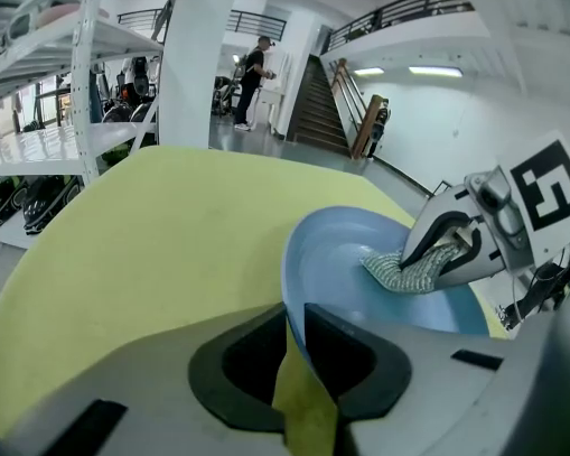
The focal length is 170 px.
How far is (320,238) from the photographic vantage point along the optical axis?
17.5 cm

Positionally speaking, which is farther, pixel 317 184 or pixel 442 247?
pixel 317 184

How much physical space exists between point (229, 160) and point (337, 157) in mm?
2802

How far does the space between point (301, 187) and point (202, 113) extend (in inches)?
33.28

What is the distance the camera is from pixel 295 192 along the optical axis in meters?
0.301

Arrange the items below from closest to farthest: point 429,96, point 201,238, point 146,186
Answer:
1. point 201,238
2. point 146,186
3. point 429,96

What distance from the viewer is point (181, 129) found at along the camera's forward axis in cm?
70.8

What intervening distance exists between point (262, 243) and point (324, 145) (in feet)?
10.674

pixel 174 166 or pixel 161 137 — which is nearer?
pixel 174 166

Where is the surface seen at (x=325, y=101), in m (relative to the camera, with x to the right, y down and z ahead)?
(0.909, -2.945, 3.288)

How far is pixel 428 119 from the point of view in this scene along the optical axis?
7.916ft

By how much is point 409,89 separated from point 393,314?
194.87 inches

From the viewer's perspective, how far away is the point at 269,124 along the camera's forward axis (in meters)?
3.255

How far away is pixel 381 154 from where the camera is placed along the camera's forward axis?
12.011 feet

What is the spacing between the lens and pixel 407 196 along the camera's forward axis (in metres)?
2.187

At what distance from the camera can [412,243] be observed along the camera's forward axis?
0.534ft

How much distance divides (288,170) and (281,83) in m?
3.374

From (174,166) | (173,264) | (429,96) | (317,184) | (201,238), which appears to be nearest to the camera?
(173,264)

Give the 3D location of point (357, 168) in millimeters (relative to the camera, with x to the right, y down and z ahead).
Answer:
(1184, -972, 2524)

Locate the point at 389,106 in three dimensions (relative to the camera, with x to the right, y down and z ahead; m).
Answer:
(2.567, -3.024, 3.210)

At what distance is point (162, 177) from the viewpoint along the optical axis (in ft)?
0.765

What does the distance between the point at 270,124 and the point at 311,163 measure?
1863 millimetres
